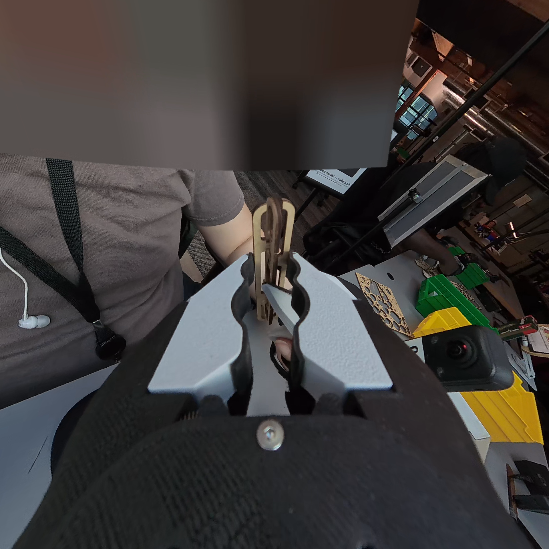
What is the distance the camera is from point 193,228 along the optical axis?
1.863 feet

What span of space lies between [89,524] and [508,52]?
6084 mm

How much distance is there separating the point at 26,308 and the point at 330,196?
3.45m

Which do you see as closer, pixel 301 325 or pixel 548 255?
pixel 301 325

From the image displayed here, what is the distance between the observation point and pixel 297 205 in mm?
2624

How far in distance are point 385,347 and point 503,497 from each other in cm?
72.5

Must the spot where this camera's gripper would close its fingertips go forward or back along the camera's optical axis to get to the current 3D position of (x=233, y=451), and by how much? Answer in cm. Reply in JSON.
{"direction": "back", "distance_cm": 10.6}

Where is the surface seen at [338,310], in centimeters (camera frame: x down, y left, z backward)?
(1.4, -2.5, -9.0)

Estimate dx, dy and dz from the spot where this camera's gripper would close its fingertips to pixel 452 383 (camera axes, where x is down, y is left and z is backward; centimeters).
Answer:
(9.4, -13.4, -1.8)

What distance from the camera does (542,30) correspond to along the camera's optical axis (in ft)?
3.71

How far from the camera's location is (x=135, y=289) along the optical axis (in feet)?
1.03

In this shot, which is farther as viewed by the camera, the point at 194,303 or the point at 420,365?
the point at 194,303

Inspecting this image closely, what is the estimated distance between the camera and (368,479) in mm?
44

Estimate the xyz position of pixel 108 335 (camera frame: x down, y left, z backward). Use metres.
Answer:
(0.077, 0.209, -0.290)

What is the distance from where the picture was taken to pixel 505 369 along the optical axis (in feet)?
0.51

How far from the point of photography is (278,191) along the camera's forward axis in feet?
8.31

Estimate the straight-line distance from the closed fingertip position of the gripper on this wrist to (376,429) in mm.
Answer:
115

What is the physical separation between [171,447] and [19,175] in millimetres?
250

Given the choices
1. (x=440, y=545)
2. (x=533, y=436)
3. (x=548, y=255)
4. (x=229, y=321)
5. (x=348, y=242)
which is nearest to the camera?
(x=440, y=545)

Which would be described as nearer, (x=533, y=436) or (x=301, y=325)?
(x=301, y=325)

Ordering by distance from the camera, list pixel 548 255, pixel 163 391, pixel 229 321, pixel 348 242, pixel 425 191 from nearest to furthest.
pixel 163 391, pixel 229 321, pixel 425 191, pixel 348 242, pixel 548 255

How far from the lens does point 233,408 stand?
0.30 metres

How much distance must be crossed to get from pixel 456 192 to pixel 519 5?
5.18m

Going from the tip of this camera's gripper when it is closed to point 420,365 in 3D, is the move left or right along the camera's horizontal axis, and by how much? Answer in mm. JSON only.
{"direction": "right", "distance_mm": 45}

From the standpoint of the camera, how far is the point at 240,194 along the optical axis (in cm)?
39.2

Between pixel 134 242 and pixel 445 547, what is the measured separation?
31.3cm

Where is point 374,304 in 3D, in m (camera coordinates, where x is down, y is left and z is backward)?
(0.084, -0.286, -0.657)
